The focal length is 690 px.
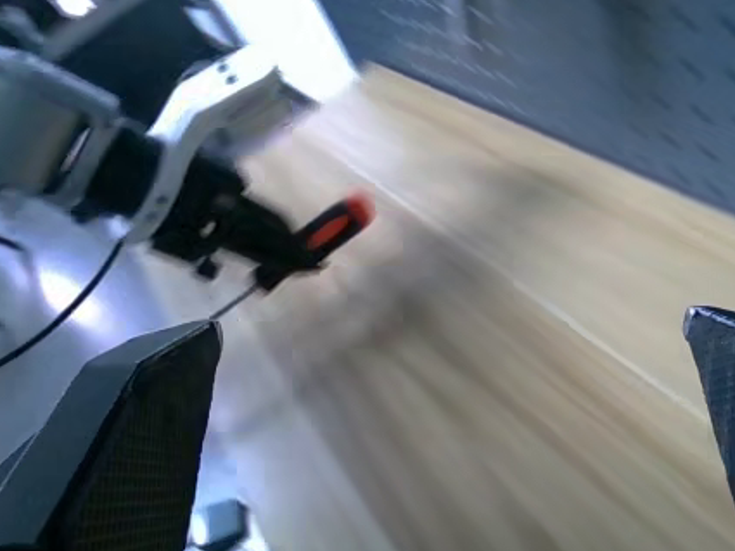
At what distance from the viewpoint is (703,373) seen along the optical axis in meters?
0.10

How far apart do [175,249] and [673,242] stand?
0.26 meters

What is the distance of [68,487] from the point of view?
6.1cm

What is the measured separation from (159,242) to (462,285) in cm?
16.7

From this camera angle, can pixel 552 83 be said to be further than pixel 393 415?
Yes

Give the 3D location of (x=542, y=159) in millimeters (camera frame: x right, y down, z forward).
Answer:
(110, -73, 430)

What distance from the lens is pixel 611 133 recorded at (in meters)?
0.41

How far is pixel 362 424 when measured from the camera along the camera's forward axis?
0.35 metres

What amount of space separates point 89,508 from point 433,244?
0.37 m

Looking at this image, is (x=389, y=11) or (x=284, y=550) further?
(x=389, y=11)

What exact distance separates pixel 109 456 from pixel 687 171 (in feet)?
1.21

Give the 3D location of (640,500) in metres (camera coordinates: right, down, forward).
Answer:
(0.105, 0.087, 0.256)

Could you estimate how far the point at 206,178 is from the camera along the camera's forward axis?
36.4cm

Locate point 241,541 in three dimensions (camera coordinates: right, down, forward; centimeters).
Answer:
(-21.0, 44.4, 113.1)

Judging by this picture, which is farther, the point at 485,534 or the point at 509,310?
the point at 509,310

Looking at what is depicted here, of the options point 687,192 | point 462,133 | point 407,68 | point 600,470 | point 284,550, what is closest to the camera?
point 600,470

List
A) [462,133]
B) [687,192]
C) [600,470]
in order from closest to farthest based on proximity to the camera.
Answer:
[600,470] < [687,192] < [462,133]

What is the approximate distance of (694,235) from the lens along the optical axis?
0.33 metres

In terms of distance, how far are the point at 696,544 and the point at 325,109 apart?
1.587 feet

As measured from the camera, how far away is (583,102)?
40.8 cm

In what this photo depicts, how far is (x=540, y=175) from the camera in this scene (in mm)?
420

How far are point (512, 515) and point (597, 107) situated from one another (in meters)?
0.25

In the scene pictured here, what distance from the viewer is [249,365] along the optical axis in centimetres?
42.6
